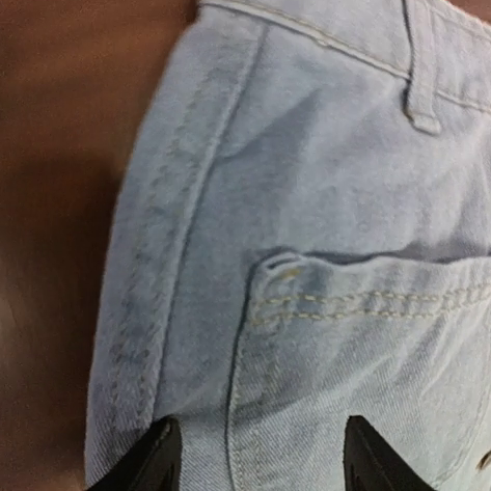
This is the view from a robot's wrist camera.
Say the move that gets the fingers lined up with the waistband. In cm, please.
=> right by 7.3 cm, then up by 12.5 cm
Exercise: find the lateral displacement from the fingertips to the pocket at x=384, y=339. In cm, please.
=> right by 5.0 cm
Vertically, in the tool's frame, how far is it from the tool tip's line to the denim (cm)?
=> up by 3.6 cm
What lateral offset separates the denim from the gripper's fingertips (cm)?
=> right by 2.6 cm
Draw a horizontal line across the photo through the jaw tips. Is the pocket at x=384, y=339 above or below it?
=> above
